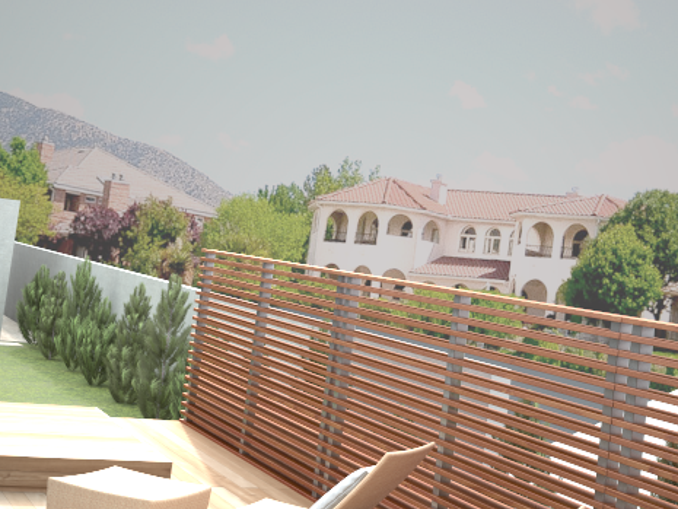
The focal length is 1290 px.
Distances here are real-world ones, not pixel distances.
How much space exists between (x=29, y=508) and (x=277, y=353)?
2.92 meters

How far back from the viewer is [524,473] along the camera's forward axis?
734 cm

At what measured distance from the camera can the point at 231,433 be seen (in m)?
12.1

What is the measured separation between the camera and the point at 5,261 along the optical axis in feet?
85.5

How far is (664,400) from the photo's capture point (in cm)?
625

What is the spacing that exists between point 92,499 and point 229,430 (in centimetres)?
379

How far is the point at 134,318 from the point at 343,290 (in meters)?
9.17

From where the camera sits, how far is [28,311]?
82.2 ft

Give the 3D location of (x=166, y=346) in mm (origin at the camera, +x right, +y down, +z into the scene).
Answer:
(-2242, 1179, 17206)

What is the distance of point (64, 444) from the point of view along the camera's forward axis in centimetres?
986

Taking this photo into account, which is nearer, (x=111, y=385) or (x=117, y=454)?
(x=117, y=454)

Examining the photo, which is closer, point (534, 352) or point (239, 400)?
point (534, 352)

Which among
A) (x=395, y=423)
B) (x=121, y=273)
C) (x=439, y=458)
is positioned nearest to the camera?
(x=439, y=458)

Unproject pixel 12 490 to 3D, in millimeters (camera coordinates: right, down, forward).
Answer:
(-2240, 1605, 9205)

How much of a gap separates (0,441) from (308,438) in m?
2.28

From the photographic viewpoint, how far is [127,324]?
18.8 metres

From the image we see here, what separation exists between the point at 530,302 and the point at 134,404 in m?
12.2

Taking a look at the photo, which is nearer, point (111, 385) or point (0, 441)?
point (0, 441)

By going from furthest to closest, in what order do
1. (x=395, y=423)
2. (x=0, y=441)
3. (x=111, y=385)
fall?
1. (x=111, y=385)
2. (x=0, y=441)
3. (x=395, y=423)

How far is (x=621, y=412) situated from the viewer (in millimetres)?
6714

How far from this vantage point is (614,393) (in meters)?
6.69

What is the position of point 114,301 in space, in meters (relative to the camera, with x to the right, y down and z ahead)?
(-3.79, 0.76, 22.23)

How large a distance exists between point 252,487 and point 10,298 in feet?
74.0
